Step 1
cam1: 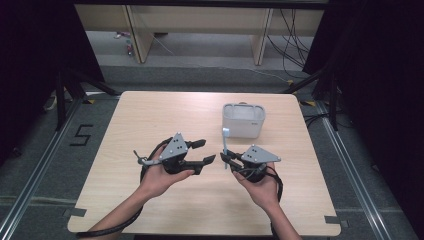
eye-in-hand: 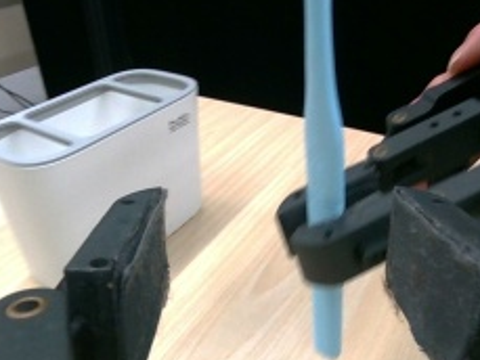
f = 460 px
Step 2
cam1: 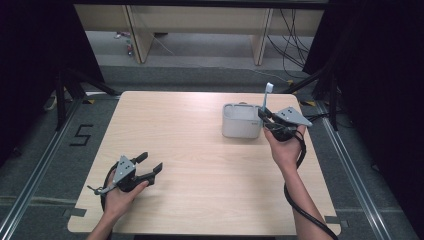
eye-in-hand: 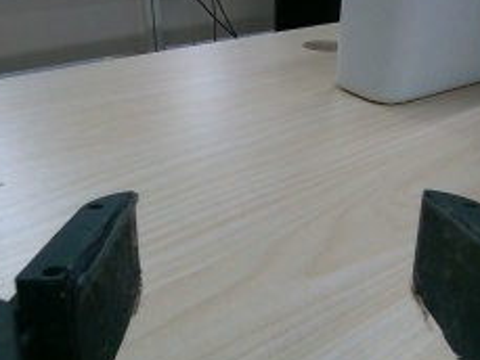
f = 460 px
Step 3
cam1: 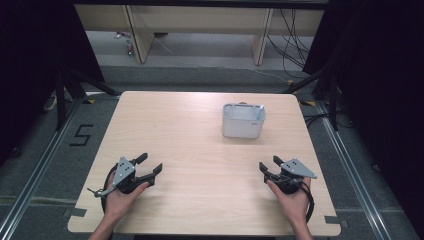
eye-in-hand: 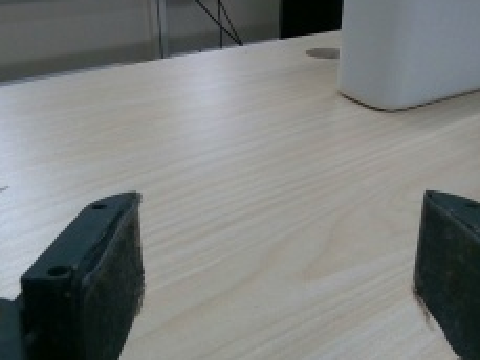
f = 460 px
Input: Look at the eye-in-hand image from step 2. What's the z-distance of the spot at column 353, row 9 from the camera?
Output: 13.4 inches
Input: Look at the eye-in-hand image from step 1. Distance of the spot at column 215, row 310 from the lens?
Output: 11.7 inches
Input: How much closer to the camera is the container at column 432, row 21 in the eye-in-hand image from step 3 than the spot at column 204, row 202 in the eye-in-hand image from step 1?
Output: 3.0 inches
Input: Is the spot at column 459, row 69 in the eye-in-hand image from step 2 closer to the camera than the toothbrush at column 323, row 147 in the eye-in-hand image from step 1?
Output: No
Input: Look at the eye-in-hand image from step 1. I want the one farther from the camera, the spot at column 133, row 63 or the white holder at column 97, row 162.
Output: The spot at column 133, row 63
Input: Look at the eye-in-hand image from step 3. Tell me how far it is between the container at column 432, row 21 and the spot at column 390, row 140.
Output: 3.7 inches
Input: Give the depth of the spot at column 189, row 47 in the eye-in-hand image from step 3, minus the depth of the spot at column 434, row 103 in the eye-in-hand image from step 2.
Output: 52.7 inches
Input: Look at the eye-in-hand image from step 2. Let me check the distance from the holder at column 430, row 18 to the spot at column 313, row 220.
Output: 7.6 inches
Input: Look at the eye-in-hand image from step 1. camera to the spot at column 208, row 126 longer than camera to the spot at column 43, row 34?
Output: No
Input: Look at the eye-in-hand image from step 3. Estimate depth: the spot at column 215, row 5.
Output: 65.1 inches
